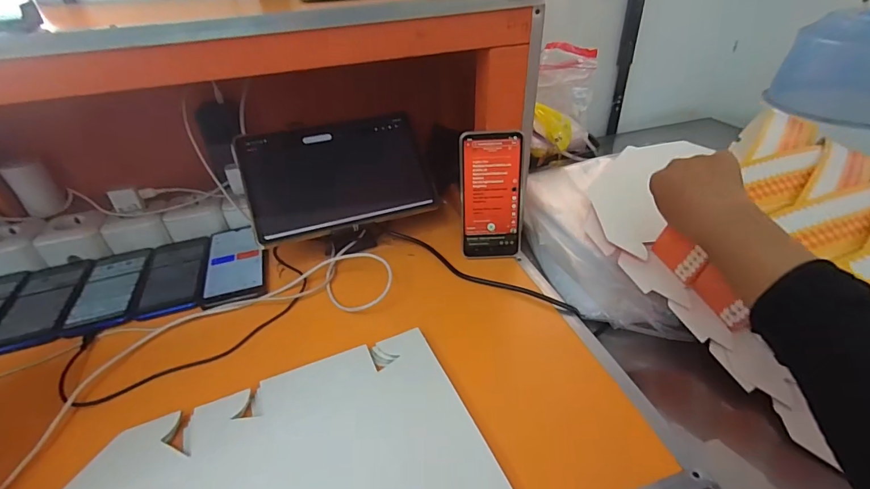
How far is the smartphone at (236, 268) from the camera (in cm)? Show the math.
Edges: (231, 230), (231, 302)
True span across the view ≈ 10.1 cm
Apparent span = 302 - 230 = 72 px
Focal length ≈ 410 px
Distance = focal length * true span / apparent span = 410 * 10.1 / 72 = 57.5 cm
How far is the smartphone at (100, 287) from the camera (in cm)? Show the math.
Edges: (61, 334), (150, 250)
True span across the view ≈ 16.1 cm
Apparent span = sqrt((150 - 61)^2 + (334 - 250)^2) = 122 px
Distance = focal length * true span / apparent span = 410 * 16.1 / 122 = 54.1 cm
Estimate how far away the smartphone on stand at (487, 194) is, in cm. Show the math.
Edges: (490, 131), (490, 257)
True span across the view ≈ 16.5 cm
Apparent span = 257 - 131 = 126 px
Distance = focal length * true span / apparent span = 410 * 16.5 / 126 = 53.7 cm
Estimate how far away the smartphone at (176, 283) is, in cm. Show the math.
Edges: (208, 237), (134, 318)
True span across the view ≈ 15.0 cm
Apparent span = sqrt((208 - 134)^2 + (318 - 237)^2) = 110 px
Distance = focal length * true span / apparent span = 410 * 15.0 / 110 = 55.9 cm
